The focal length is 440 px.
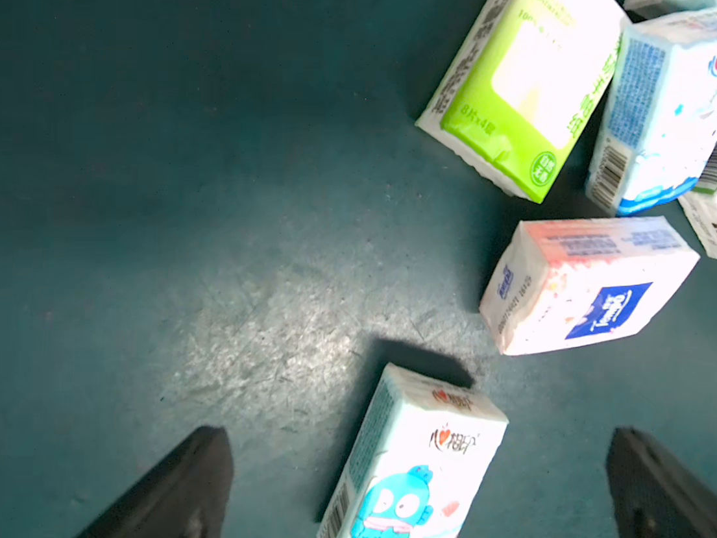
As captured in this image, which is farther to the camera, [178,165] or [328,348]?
[328,348]

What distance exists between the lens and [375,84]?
150mm

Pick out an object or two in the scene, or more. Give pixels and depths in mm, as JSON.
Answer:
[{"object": "light blue cartoon packet", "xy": [412, 473], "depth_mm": 172}]

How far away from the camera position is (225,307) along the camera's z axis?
0.163 meters

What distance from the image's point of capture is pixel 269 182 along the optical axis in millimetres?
152

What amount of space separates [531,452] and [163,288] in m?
0.183

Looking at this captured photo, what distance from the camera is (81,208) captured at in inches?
5.63

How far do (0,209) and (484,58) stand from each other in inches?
5.86

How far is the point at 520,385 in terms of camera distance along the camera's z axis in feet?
0.681

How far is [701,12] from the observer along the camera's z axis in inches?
5.39

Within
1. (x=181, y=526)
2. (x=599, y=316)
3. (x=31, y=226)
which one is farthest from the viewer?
(x=599, y=316)

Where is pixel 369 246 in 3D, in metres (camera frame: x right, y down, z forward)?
(0.005, -0.009, 0.168)

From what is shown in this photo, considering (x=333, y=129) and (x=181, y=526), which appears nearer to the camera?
(x=181, y=526)

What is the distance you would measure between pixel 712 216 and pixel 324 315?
0.599 ft

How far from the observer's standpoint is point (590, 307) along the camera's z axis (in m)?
0.158

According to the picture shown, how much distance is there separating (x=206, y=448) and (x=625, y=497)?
8.5 cm

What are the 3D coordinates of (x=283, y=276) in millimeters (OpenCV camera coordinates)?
(-25, 1, 164)

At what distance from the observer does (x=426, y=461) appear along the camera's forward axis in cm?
17.2
